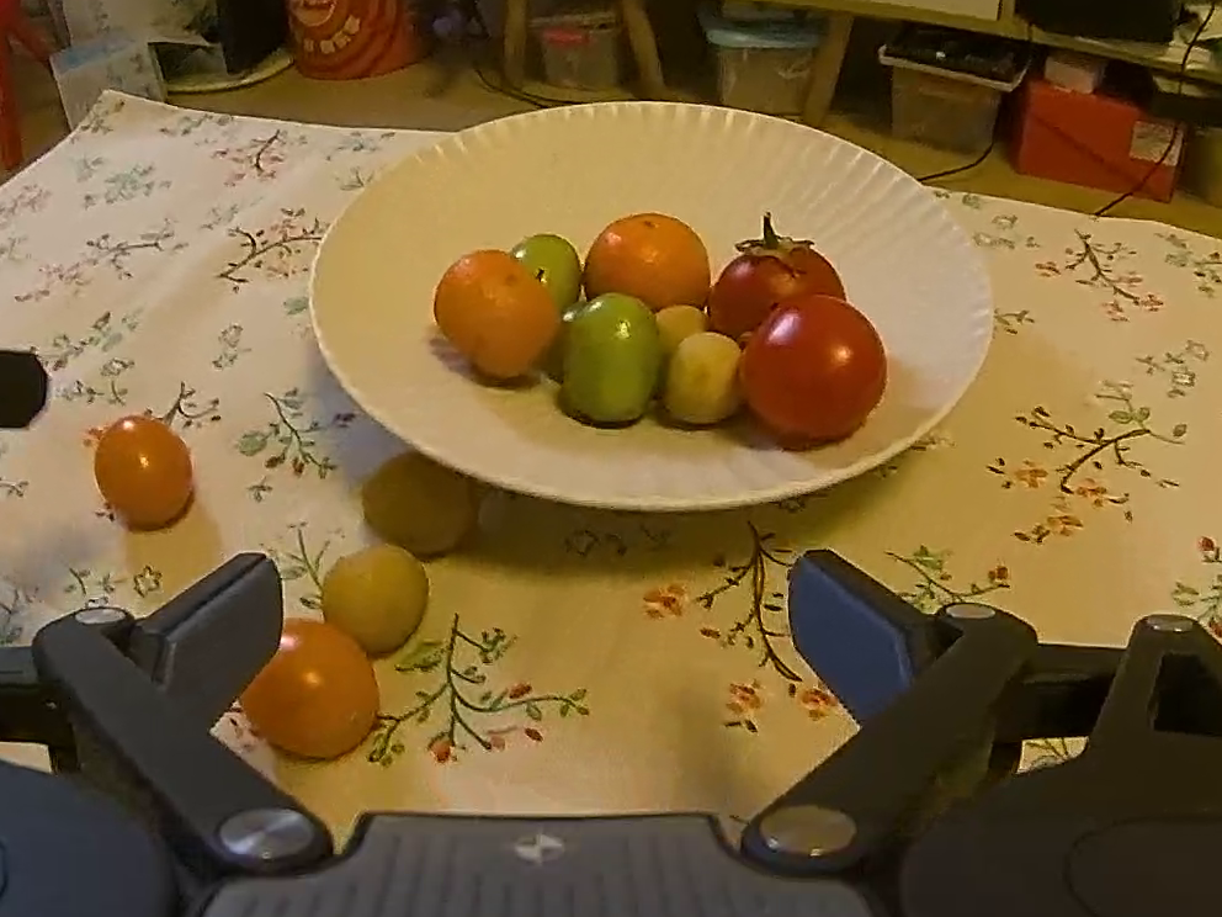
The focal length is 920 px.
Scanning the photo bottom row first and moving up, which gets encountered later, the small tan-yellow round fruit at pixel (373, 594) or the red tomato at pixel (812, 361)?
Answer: The red tomato.
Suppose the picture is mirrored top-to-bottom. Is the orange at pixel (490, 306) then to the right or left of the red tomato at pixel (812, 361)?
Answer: Left.
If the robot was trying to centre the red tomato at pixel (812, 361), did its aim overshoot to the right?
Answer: No.
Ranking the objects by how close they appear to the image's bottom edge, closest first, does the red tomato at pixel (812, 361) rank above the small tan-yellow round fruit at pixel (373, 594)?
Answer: No.
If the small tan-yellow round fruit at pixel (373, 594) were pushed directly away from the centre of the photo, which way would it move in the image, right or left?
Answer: Left.
